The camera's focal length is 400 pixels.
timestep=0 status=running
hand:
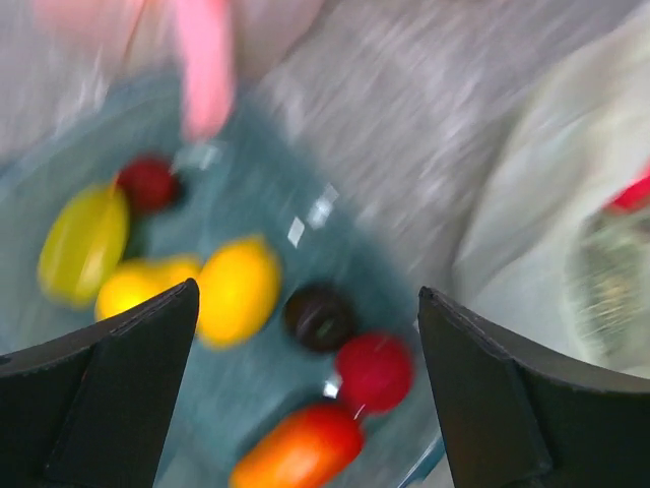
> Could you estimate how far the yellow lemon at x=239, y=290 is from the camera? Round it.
31 centimeters.
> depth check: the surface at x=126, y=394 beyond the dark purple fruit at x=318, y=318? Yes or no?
No.
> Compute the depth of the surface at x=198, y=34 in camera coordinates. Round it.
27 centimeters.
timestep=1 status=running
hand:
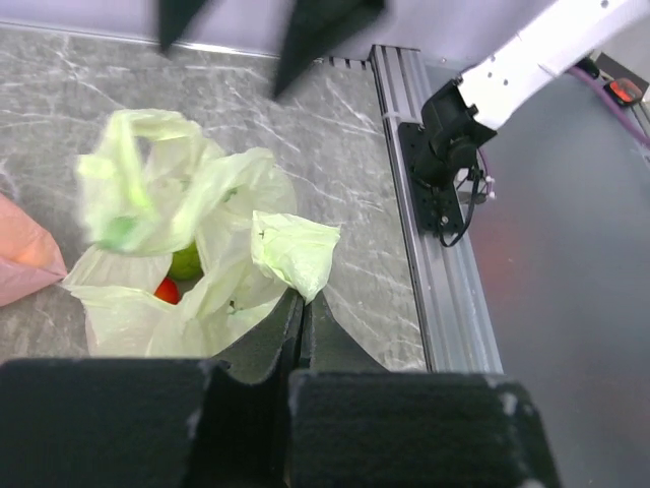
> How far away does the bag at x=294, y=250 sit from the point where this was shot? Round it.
13 centimeters.
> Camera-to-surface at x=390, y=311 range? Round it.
49 centimeters.
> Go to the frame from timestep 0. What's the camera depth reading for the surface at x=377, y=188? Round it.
39 centimeters.
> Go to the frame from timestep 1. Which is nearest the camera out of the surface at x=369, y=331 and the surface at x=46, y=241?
The surface at x=46, y=241.
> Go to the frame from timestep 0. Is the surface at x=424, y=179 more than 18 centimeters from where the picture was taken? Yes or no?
Yes.
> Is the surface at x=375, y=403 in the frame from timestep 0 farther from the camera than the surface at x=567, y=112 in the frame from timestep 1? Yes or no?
No.
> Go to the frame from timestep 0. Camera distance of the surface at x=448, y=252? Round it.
39 centimeters.
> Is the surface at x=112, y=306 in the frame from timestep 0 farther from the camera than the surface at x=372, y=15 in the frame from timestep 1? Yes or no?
Yes.
